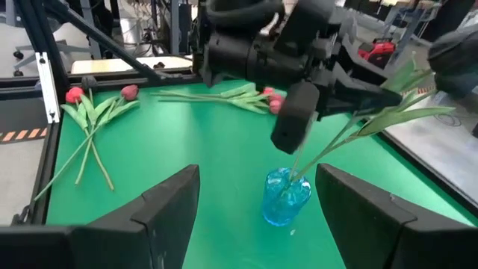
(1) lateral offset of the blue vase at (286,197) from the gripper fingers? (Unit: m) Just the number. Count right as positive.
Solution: +0.06
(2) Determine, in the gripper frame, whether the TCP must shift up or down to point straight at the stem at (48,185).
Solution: down
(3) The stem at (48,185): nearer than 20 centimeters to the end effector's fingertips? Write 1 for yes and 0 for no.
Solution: 0
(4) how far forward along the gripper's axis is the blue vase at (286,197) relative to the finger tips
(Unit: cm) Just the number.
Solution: 20
